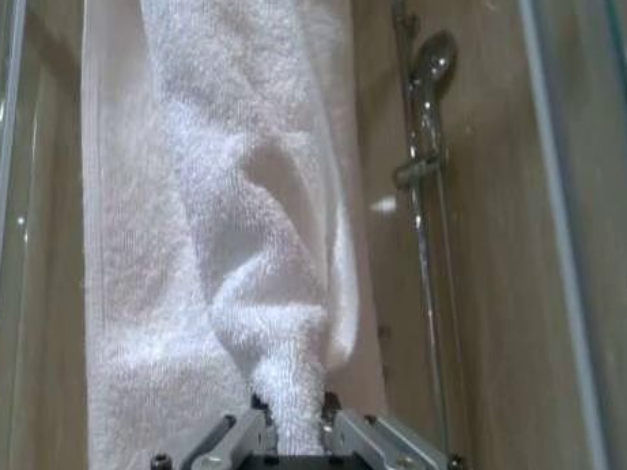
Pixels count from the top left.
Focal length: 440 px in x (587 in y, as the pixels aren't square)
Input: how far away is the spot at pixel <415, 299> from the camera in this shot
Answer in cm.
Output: 101.1
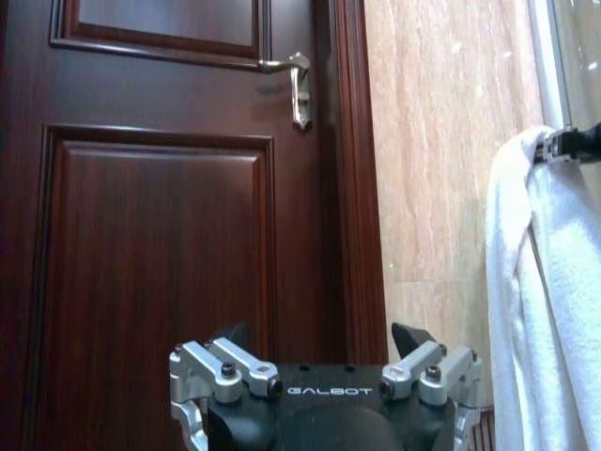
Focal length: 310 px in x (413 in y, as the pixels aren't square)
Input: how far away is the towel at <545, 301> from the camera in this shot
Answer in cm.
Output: 49.0
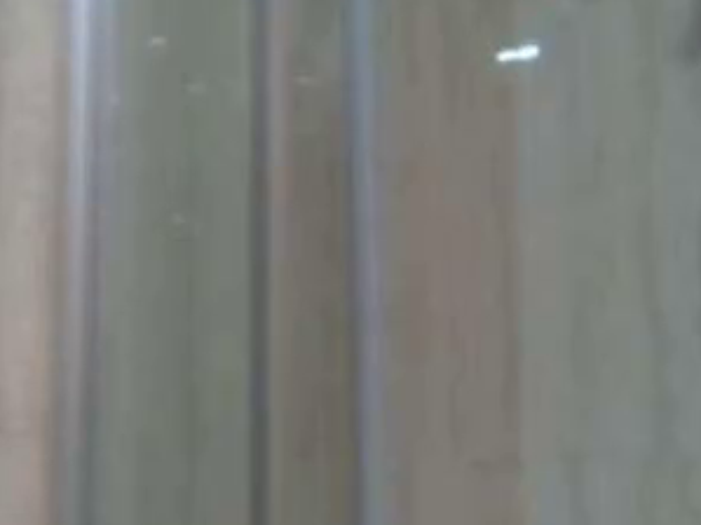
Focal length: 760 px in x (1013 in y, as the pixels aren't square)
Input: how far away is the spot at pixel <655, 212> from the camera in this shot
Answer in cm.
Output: 125.6
